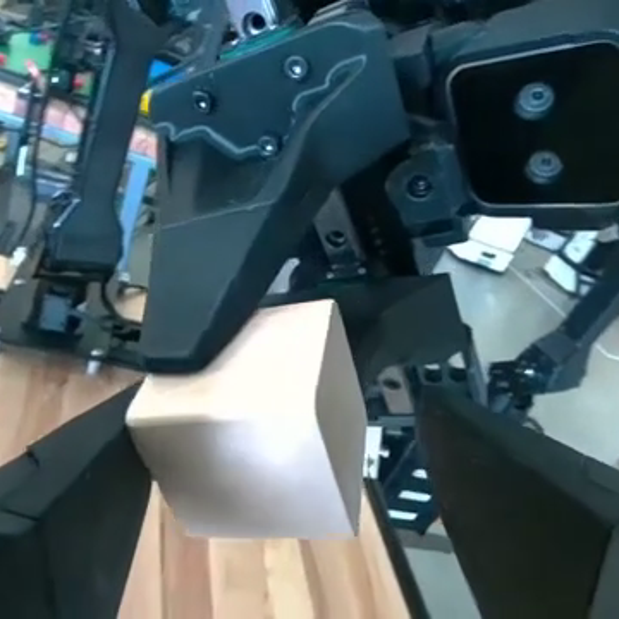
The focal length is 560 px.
**Question:** Would you say the cube at [253, 422] is less than 5 centimetres from the gripper's fingertips? True or false?
**Answer:** true

